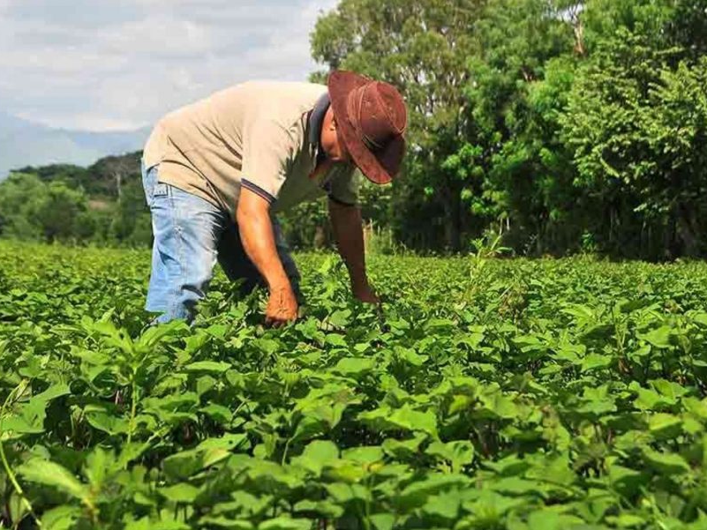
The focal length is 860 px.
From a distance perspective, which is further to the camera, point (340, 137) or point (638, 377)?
point (340, 137)

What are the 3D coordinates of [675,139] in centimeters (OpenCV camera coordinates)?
(789, -307, 2062)

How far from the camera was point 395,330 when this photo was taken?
9.80 feet

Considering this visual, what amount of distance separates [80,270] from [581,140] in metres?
14.7

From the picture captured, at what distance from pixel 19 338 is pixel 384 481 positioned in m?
2.00

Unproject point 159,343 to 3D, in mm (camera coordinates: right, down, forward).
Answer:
(-568, 230, 2541)

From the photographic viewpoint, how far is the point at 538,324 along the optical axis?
10.7 feet

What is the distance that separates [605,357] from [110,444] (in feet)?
4.47

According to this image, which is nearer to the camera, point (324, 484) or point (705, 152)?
point (324, 484)

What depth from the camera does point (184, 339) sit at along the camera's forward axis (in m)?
2.56

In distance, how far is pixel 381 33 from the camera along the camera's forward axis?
35.1 meters

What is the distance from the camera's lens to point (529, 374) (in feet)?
7.14

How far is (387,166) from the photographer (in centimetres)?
359

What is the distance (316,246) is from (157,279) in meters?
36.2

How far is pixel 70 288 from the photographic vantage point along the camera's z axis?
5.63 metres

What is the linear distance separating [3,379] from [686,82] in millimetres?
20716

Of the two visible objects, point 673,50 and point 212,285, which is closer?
point 212,285

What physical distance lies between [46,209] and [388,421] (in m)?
46.8

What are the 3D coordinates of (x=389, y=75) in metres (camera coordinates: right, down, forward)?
(1.43, -7.50, 33.81)

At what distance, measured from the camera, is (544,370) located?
7.92 ft

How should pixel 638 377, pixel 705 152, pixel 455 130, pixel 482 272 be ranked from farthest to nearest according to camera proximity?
pixel 455 130 > pixel 705 152 > pixel 482 272 > pixel 638 377

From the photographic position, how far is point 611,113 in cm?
2210

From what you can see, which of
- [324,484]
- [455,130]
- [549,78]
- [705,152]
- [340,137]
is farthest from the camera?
[455,130]
